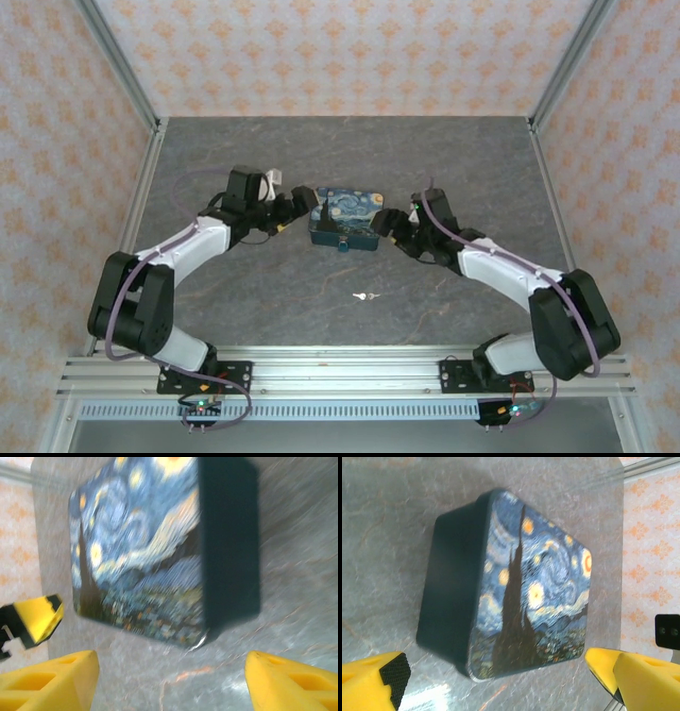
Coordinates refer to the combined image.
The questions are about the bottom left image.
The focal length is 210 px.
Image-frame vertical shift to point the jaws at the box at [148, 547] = up
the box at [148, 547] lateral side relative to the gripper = left
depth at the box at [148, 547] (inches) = 5.0
